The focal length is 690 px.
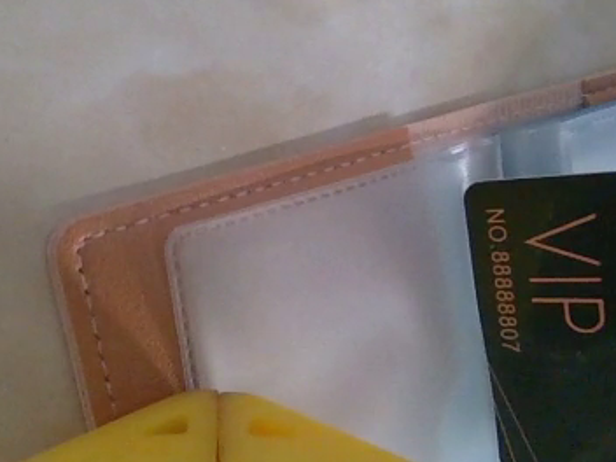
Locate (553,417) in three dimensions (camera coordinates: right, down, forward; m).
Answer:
(0.038, 0.029, 0.118)

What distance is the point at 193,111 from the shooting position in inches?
3.61

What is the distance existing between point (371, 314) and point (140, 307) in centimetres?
3.8

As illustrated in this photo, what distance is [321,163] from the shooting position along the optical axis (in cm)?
10.4

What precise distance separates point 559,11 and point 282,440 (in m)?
0.098

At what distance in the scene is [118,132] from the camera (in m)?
0.086

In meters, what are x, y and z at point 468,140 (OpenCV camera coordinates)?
(0.027, -0.016, 0.121)

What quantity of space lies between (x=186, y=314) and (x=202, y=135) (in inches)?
0.96

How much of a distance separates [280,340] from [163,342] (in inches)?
0.72

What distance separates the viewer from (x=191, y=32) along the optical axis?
0.295ft

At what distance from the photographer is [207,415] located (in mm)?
84

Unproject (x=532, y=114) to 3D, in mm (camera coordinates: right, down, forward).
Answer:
(41, -21, 131)

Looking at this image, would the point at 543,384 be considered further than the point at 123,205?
Yes

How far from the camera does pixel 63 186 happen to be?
0.271ft

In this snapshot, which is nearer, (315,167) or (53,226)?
(53,226)

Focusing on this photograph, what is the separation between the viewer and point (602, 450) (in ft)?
0.373

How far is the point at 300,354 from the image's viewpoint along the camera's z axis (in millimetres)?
104

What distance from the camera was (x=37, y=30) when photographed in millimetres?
78

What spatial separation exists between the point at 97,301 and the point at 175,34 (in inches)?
1.44

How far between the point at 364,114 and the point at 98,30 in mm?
45

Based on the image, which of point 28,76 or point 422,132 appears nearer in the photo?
point 28,76
